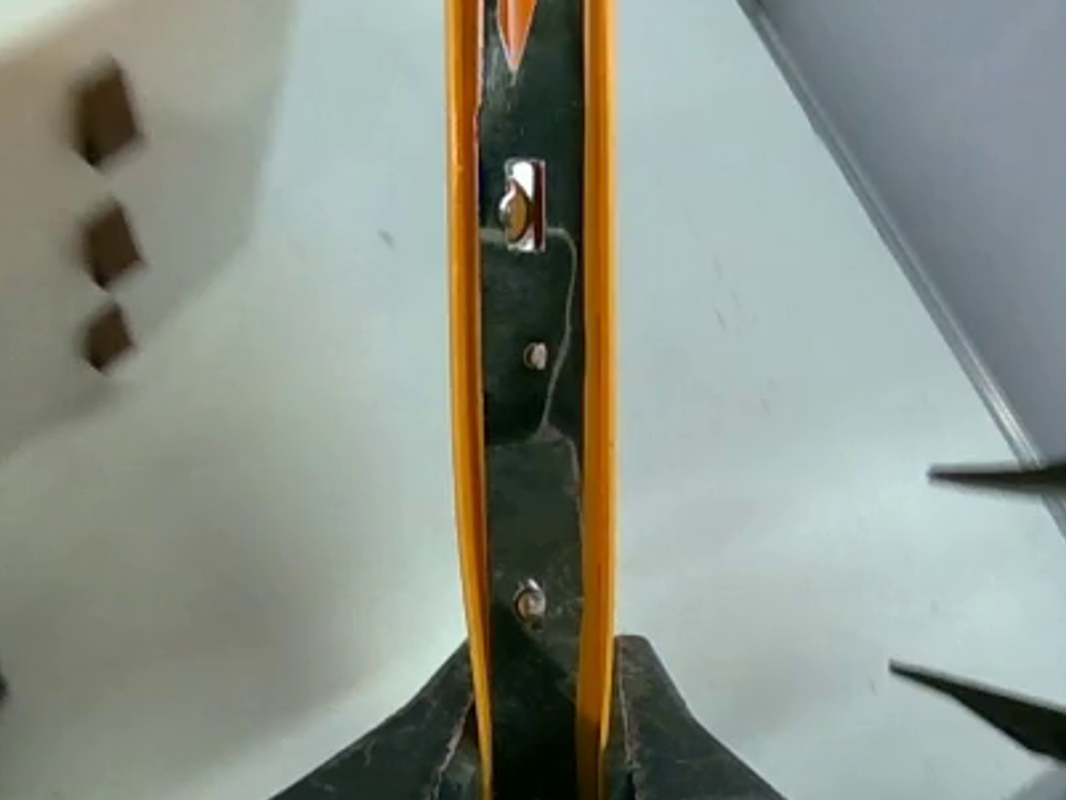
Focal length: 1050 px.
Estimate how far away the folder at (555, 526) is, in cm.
10.7
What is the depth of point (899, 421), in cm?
76.4
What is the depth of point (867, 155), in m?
0.877
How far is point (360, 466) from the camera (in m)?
0.584
